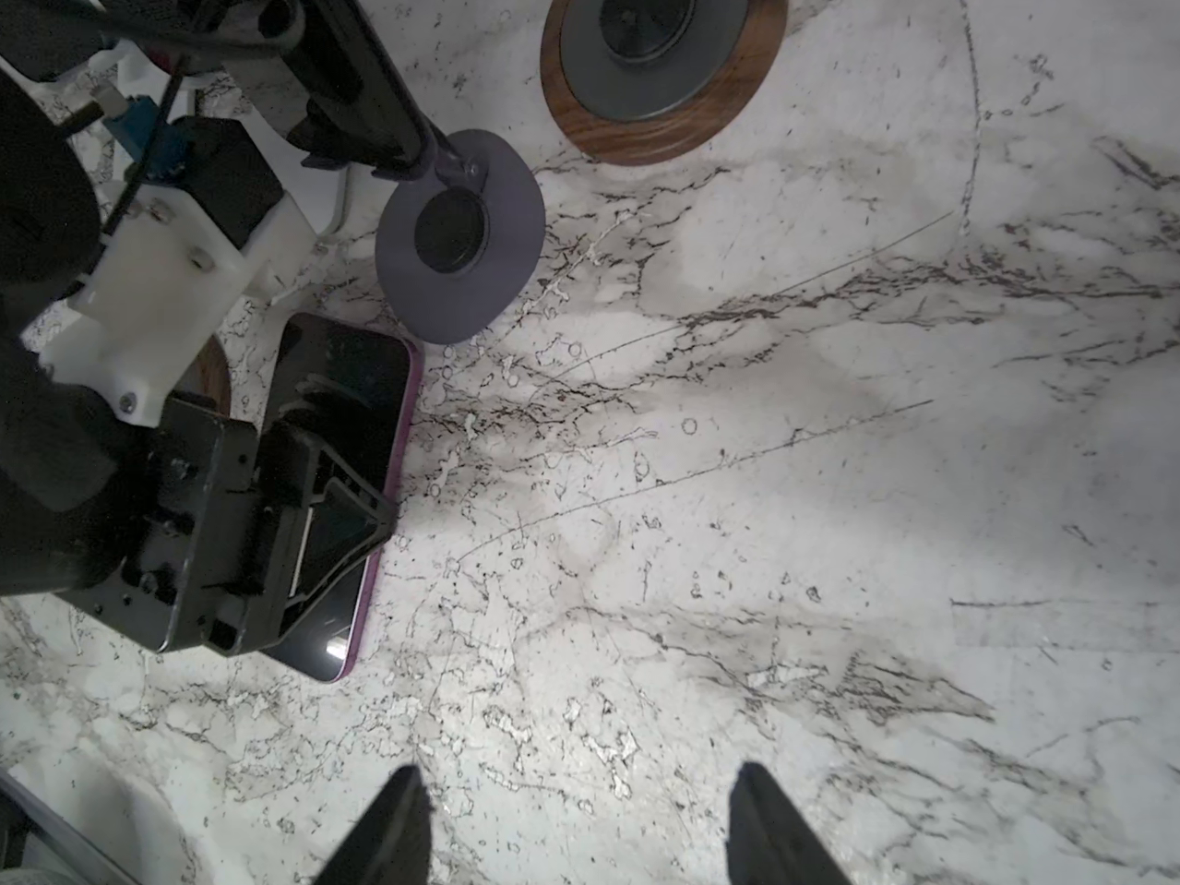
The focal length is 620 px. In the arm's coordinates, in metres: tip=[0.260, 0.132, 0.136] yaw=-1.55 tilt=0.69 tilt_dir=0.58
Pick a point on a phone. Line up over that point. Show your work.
Phone: pixel (376, 381)
Spot straight below the gripper: (730, 658)
Gap right in the image ≈ -0.151 m
Gap up in the image ≈ 0.100 m
Image right, in the arm's axes = (cos(yaw), sin(yaw)) = (cos(-1.55), sin(-1.55)) = (0.021, -1.000)
Image up, in the arm's axes = (-sin(yaw), cos(yaw)) = (1.000, 0.021)
Move = gap right * image right + gap up * image up = -0.151 * (0.021, -1.000) + 0.100 * (1.000, 0.021) = (0.097, 0.153) m
New position = tip + move = (0.260, 0.132) + (0.097, 0.153) = (0.357, 0.285) m
Distance to move = sqrt(0.097^2 + 0.153^2) = 0.181 m
Lined up before moving (within 0.02 m)? 0.181 >= 0.02, so no
